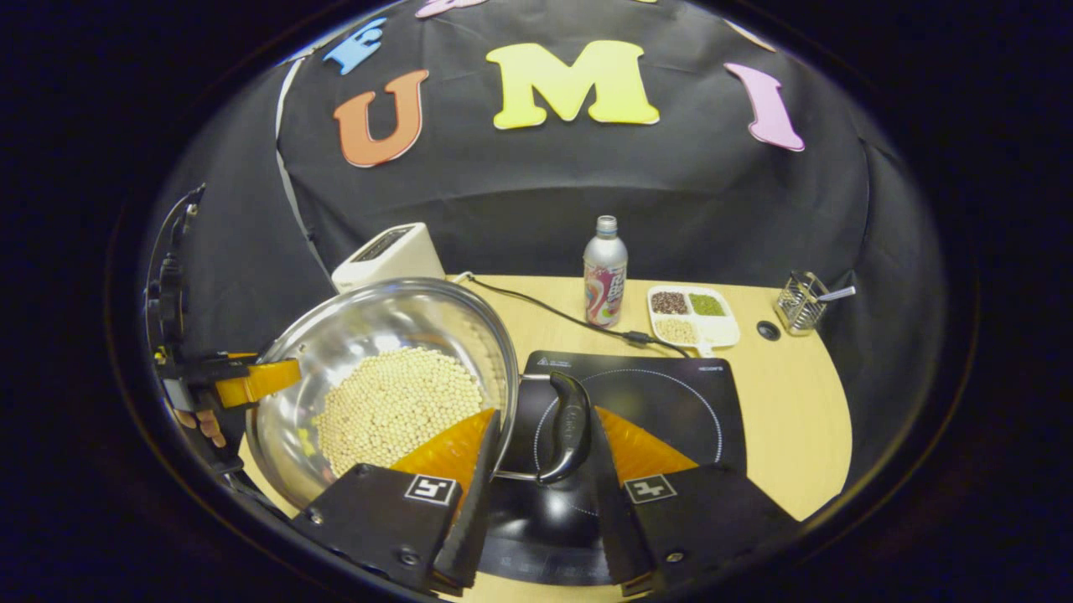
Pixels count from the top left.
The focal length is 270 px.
- true width of the bottle: 6.1 centimeters.
- lens-to-bottle distance: 36.1 centimeters.
- estimated depth of the black induction cooktop: 26.7 centimeters.
- true distance the bottle at x=605, y=249 to the black induction cooktop at x=672, y=394: 23.3 centimeters.
